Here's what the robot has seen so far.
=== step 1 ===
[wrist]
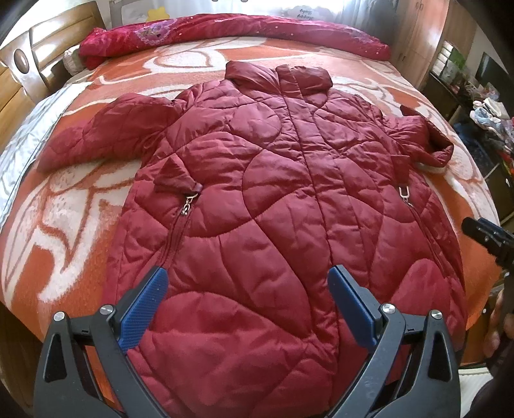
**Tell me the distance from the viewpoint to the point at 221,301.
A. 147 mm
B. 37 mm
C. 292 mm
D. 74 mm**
A.

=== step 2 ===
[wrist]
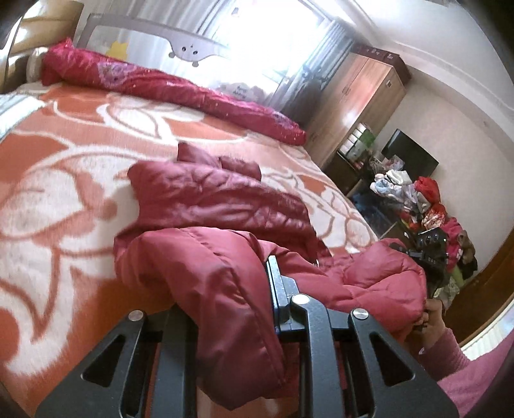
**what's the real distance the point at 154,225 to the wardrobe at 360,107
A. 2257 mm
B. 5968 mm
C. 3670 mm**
A.

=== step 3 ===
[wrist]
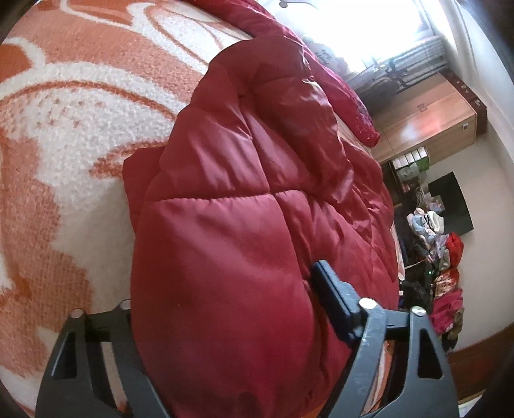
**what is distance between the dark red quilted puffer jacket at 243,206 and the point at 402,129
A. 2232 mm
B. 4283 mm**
A.

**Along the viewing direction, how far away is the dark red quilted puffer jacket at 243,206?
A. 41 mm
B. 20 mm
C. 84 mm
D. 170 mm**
C.

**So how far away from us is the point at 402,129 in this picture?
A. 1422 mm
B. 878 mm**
A.

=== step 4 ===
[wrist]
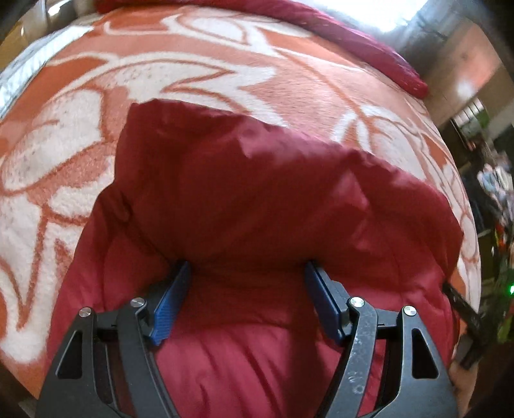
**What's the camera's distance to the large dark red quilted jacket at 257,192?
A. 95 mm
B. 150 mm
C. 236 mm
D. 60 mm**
A.

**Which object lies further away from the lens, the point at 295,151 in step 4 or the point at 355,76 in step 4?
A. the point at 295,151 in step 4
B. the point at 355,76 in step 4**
B.

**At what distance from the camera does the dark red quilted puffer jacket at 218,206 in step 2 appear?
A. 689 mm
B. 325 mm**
B.

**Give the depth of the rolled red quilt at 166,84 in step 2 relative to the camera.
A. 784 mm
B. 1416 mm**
A.

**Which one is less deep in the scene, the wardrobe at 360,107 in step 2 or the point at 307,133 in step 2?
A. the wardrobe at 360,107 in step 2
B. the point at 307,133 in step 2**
A.

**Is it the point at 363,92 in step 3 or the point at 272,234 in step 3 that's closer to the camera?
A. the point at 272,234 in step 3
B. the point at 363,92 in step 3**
A.

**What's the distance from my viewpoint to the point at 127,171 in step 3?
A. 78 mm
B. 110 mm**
B.

